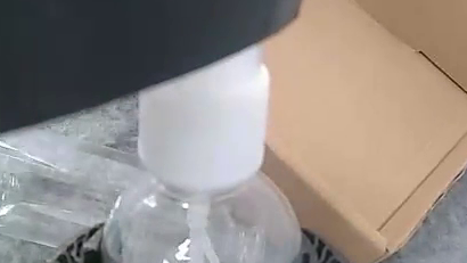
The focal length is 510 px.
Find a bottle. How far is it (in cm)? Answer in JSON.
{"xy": [203, 239], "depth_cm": 10.6}
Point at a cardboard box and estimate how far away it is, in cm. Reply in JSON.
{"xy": [400, 66], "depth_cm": 30.0}
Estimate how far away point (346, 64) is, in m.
0.29
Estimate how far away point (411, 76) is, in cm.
29.6
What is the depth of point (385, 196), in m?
0.25
